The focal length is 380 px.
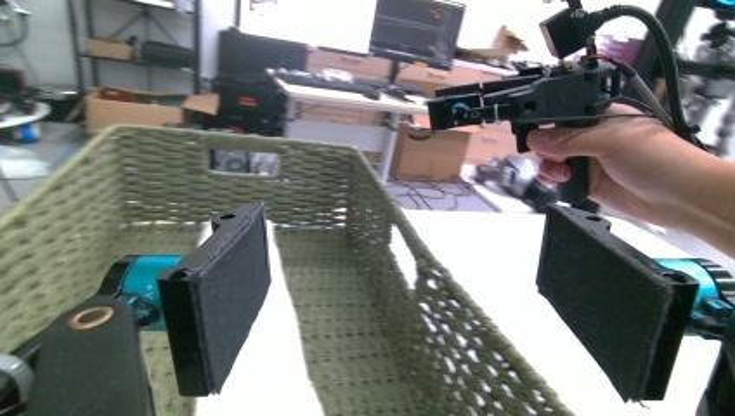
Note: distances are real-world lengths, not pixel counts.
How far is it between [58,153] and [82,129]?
504 millimetres

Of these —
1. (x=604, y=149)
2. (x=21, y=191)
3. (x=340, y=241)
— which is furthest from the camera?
(x=21, y=191)

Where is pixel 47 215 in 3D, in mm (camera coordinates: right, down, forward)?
(-215, 5, 251)

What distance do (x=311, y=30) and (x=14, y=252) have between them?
5.528 ft

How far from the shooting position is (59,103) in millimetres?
2539

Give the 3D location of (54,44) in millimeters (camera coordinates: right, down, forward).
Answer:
(-2165, -1134, 2582)

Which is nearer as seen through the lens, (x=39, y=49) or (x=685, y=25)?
(x=685, y=25)

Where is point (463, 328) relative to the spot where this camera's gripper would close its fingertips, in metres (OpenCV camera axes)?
(0.049, 0.066, 0.116)

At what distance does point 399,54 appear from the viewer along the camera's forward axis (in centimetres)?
192.3

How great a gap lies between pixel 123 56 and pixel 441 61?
2.132m

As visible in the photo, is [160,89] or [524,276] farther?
[160,89]

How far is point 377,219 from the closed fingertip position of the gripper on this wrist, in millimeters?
257

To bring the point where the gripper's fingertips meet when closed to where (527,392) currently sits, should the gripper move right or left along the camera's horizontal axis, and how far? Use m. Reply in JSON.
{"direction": "right", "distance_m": 0.069}

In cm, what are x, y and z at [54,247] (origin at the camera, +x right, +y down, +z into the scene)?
(-21.8, 2.7, 25.9)

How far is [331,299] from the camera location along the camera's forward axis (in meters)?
0.374

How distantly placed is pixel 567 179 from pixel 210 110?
2.508 meters

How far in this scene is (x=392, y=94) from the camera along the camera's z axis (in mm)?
1834

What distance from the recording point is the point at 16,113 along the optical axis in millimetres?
2180

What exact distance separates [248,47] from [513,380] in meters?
3.013

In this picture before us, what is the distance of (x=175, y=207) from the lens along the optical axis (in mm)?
429

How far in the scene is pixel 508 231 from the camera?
0.617m

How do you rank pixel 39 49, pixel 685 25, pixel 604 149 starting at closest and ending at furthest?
pixel 604 149 → pixel 685 25 → pixel 39 49

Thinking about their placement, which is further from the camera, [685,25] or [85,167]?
[685,25]

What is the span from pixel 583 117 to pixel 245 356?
30.8 centimetres

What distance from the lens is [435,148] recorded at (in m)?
2.681

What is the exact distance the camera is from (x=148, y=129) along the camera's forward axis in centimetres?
38.8

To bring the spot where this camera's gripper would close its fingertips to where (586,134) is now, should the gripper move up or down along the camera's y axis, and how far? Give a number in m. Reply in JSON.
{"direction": "up", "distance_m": 0.061}
